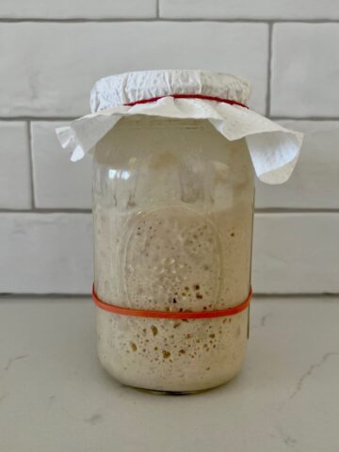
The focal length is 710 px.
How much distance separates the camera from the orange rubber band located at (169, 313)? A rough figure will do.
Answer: 43 centimeters.
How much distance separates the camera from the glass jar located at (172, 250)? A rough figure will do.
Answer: 42 centimeters.
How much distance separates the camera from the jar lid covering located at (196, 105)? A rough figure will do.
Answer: 40 centimeters.
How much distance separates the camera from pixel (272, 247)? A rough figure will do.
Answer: 61 centimeters.
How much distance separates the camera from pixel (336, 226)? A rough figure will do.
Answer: 60 centimeters.
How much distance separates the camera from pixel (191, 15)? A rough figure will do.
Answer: 57 centimeters.
